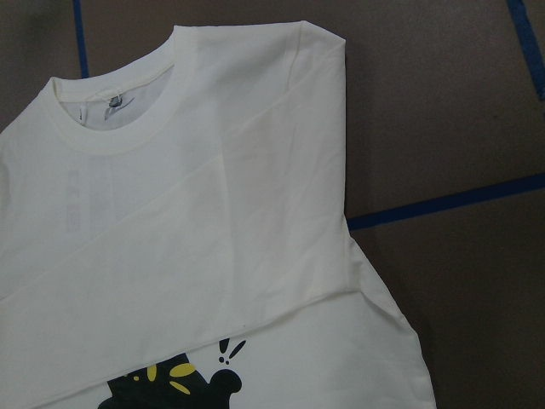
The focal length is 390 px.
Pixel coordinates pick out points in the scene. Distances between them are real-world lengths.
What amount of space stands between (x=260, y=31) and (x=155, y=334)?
294mm

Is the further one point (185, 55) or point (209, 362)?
point (185, 55)

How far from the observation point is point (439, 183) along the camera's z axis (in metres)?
0.292

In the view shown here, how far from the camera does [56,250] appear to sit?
421mm

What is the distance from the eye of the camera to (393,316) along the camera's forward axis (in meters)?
0.288

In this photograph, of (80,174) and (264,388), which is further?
(80,174)

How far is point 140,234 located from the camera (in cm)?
38.3

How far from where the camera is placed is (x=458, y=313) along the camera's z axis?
0.280 meters

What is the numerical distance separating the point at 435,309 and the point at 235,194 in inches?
7.19

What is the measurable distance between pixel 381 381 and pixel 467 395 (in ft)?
0.193

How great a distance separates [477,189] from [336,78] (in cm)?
14.0

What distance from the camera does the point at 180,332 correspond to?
0.356 metres

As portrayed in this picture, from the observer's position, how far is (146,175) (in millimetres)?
389

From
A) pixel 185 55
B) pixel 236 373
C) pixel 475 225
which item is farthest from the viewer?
pixel 185 55

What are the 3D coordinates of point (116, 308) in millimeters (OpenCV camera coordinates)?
(-154, 102, 385)

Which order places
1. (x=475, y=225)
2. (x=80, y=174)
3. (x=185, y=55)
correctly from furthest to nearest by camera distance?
(x=80, y=174) > (x=185, y=55) > (x=475, y=225)

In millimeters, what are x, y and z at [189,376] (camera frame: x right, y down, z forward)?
(-75, 154, 350)

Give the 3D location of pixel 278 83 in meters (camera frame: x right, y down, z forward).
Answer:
(0.005, -0.105, 0.347)

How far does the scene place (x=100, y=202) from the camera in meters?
0.407

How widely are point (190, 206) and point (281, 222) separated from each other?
9.4 cm

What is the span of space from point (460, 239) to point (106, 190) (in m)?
0.333

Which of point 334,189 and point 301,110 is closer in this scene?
point 334,189

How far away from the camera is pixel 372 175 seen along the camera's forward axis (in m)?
0.310
